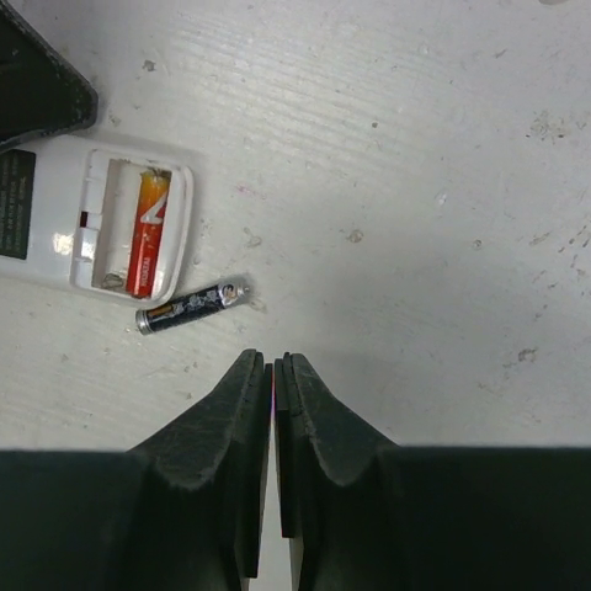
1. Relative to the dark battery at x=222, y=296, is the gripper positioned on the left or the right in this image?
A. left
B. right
B. right
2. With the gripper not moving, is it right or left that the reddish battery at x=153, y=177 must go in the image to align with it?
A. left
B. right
B. right
